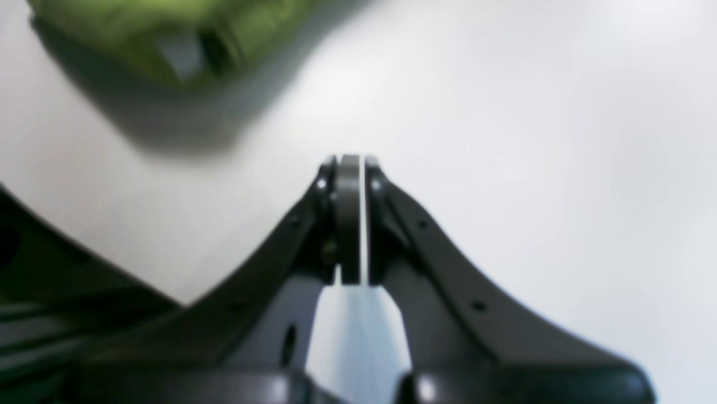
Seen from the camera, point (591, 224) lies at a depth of 175 millimetres.
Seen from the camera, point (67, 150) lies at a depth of 149 millimetres.
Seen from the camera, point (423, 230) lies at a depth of 81 millimetres.
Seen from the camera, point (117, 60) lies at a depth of 160 millimetres.
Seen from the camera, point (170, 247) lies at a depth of 149 millimetres.
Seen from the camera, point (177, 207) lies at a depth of 153 millimetres.
